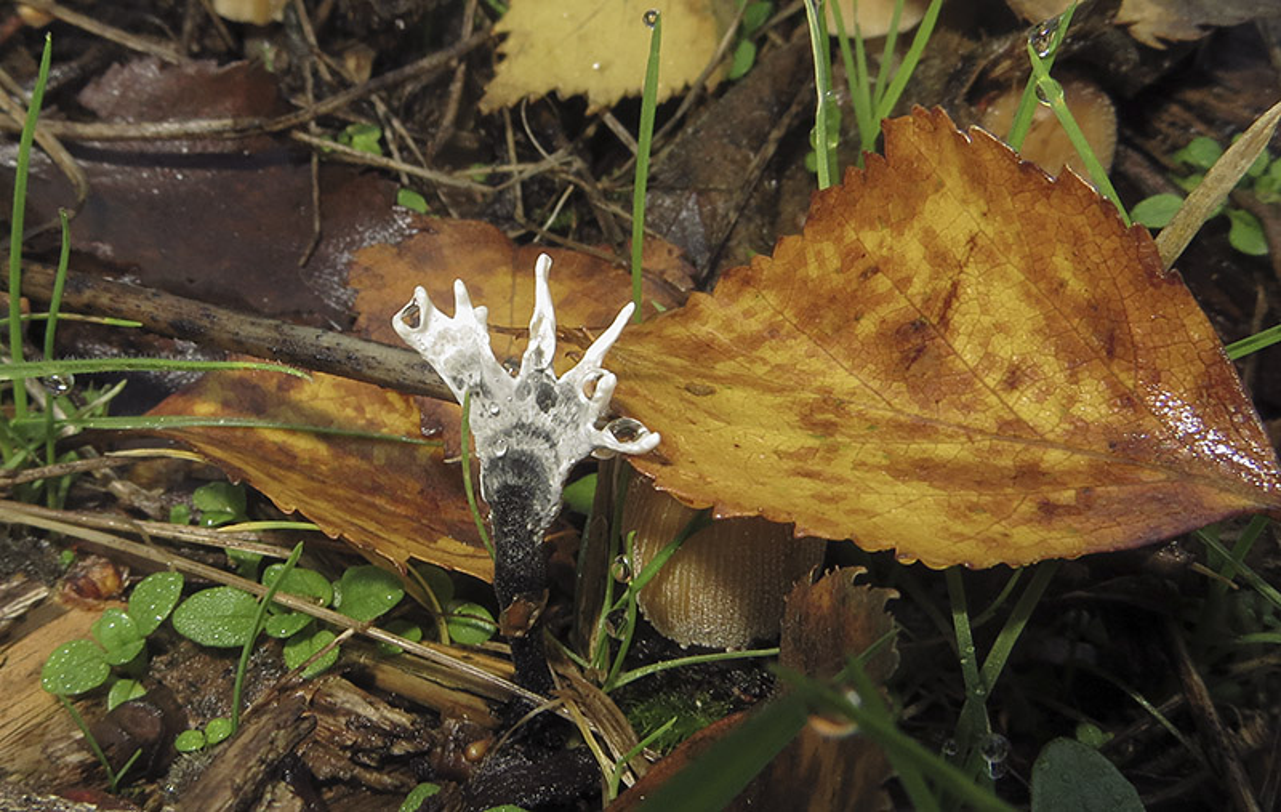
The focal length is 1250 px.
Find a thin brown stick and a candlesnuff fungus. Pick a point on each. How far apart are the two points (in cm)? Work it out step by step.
Thin brown stick: pixel (240, 330), depth: about 12.8 cm
Candlesnuff fungus: pixel (524, 438), depth: about 10.1 cm
Offset in the image plane: about 3.3 cm
Depth offset = 12.8 - 10.1 = 2.7 cm
Distance = sqrt(offset in the image plane^2 + depth offset^2) = sqrt(3.3^2 + 2.7^2) = 4.3 cm
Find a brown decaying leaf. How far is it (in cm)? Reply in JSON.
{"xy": [402, 473], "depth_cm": 12.9}
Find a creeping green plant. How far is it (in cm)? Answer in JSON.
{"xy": [111, 654], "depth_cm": 12.5}
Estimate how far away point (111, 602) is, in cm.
12.9
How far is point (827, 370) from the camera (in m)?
0.113
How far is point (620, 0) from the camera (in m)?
0.164
